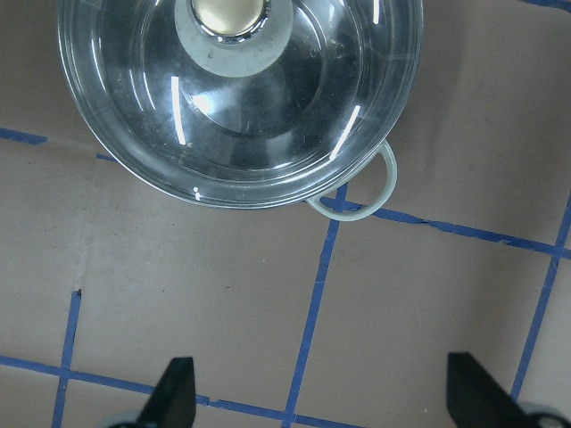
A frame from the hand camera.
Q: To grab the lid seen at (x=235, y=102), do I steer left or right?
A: Hmm, left.
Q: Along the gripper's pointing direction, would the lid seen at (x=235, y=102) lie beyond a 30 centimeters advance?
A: No
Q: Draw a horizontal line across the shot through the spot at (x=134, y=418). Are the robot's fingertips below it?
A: No.
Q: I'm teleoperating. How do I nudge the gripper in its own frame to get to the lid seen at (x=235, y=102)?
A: Go 6.1 centimeters left, 14.0 centimeters up and 23.3 centimeters forward.
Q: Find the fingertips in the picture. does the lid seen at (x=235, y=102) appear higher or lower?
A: In the picture, the lid seen at (x=235, y=102) appears higher than the fingertips.
